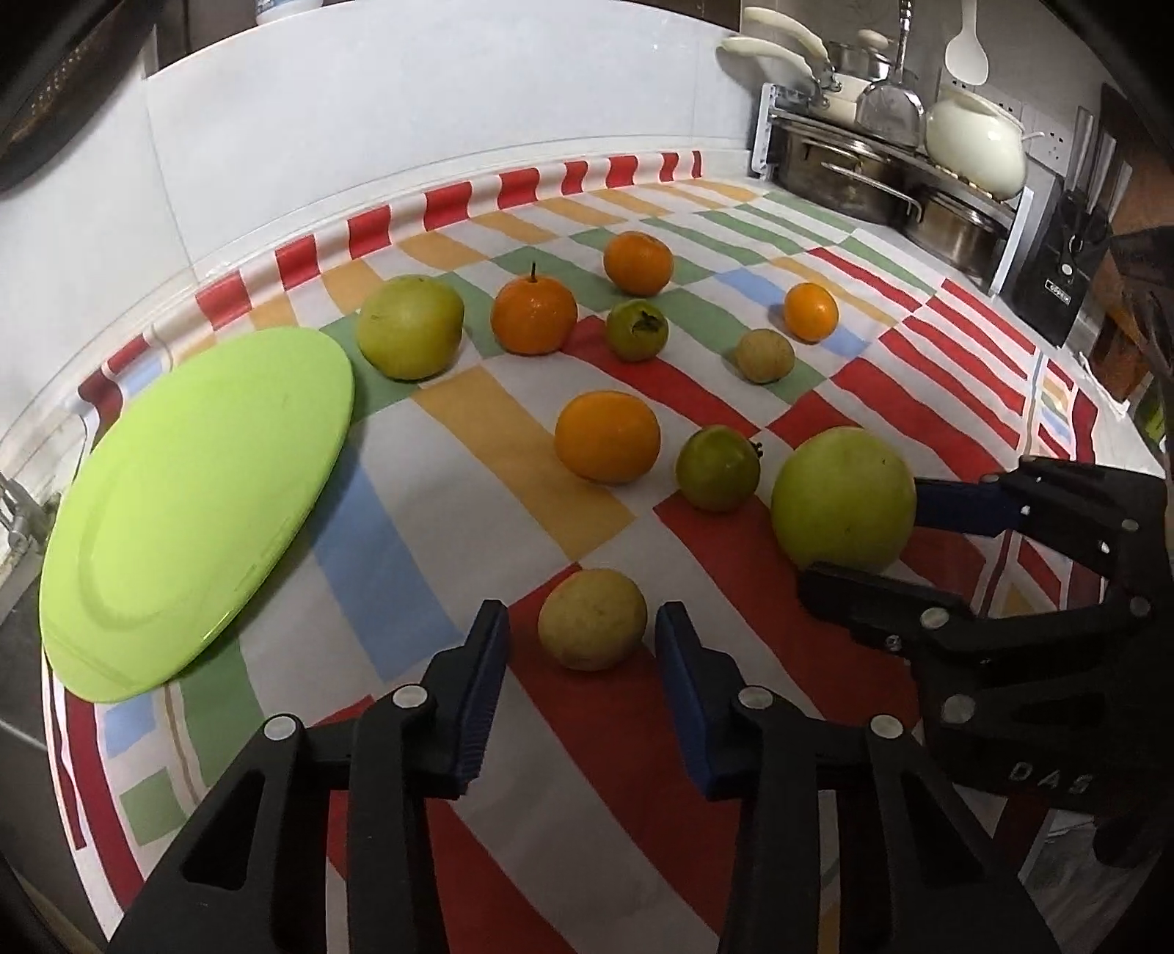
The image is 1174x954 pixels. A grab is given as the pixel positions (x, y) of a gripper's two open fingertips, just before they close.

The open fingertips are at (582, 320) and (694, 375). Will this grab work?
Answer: No

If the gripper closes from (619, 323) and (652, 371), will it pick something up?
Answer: Yes

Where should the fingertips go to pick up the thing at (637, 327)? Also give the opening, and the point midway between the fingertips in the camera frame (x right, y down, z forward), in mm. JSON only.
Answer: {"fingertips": [[596, 326], [685, 358]], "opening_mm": 48, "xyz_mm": [27, -74, 203]}

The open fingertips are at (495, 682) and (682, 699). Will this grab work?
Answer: No

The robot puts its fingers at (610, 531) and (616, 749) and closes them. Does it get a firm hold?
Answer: Yes

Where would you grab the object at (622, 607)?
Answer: [[503, 625], [680, 635]]

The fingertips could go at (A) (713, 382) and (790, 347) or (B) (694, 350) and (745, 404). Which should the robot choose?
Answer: A

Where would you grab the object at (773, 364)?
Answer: [[729, 334], [794, 408]]

